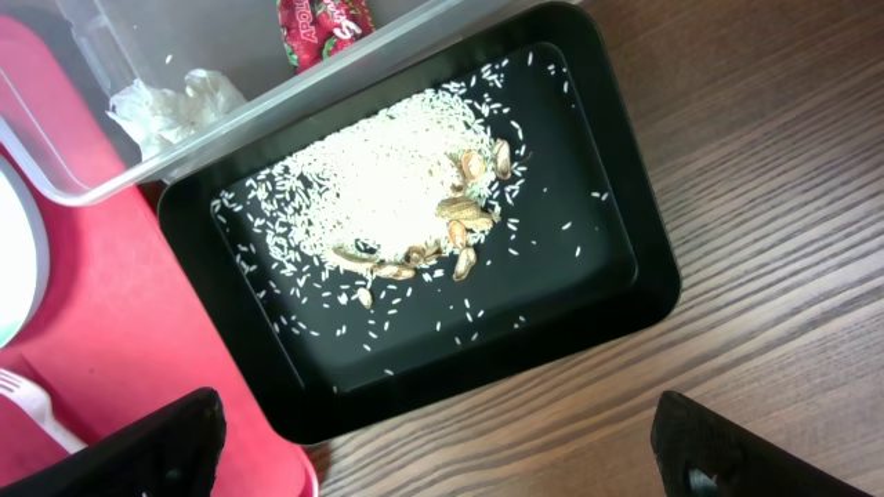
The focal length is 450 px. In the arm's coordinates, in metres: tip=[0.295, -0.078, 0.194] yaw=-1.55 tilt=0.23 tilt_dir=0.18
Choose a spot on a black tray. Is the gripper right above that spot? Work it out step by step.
Black tray: at (597, 296)
Spot straight below the gripper: (450, 240)
Error right in the image ≈ 0.097 m
Error up in the image ≈ -0.037 m
Image right, in the arm's axes = (cos(yaw), sin(yaw)) = (cos(-1.55), sin(-1.55)) = (0.021, -1.000)
Image up, in the arm's axes = (-sin(yaw), cos(yaw)) = (1.000, 0.021)
Move = error right × image right + error up × image up = 0.097 × (0.021, -1.000) + (-0.037) × (1.000, 0.021) = (-0.035, -0.098) m
Target = tip + move = (0.295, -0.078) + (-0.035, -0.098) = (0.260, -0.176) m
Length of the move = √((-0.035)² + (-0.098)²) = 0.104 m
Lined up (within 0.02 m)? 0.104 ≥ 0.02, so no
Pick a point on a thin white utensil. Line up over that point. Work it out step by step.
Thin white utensil: at (37, 405)
Spot straight below the gripper: (450, 240)
Error right in the image ≈ -0.313 m
Error up in the image ≈ -0.136 m
Image right, in the arm's axes = (cos(yaw), sin(yaw)) = (cos(-1.55), sin(-1.55)) = (0.021, -1.000)
Image up, in the arm's axes = (-sin(yaw), cos(yaw)) = (1.000, 0.021)
Move = error right × image right + error up × image up = -0.313 × (0.021, -1.000) + (-0.136) × (1.000, 0.021) = (-0.143, 0.310) m
Target = tip + move = (0.295, -0.078) + (-0.143, 0.310) = (0.152, 0.232) m
Length of the move = √((-0.143)² + 0.310²) = 0.341 m
Lined up before the move (within 0.02 m)? 0.341 ≥ 0.02, so no
